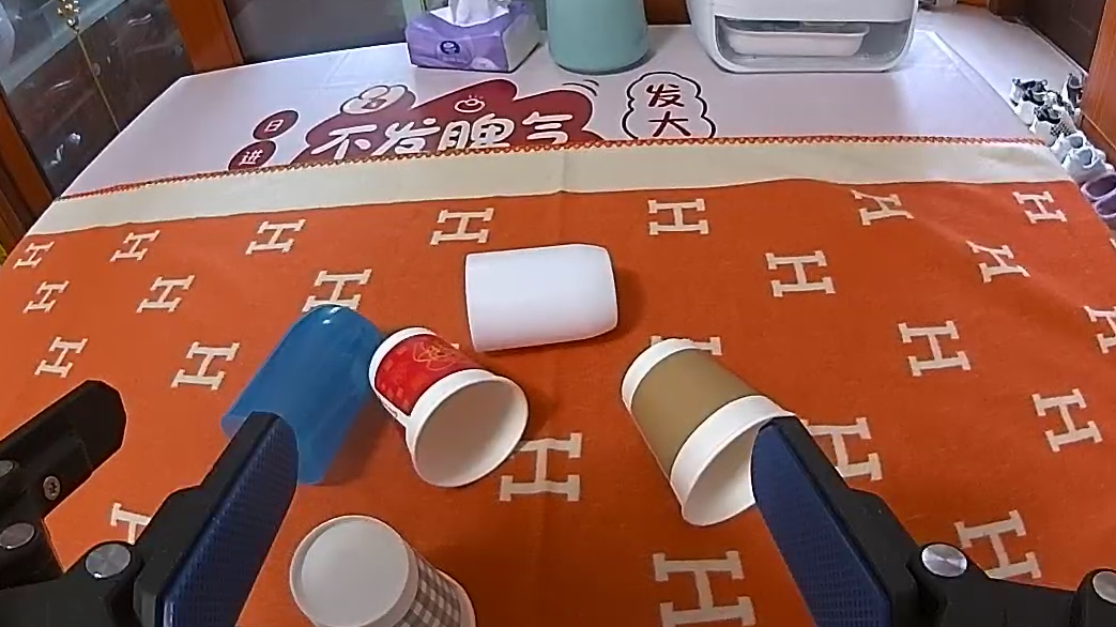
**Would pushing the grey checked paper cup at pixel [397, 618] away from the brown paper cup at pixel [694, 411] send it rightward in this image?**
no

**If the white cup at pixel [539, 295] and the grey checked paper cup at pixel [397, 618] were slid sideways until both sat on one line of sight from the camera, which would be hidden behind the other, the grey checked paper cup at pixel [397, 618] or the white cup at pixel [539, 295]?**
the white cup

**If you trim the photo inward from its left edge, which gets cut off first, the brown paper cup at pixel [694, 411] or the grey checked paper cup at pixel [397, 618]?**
the grey checked paper cup

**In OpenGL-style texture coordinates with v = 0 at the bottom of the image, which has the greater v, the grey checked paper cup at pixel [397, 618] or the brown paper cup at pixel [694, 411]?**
the brown paper cup

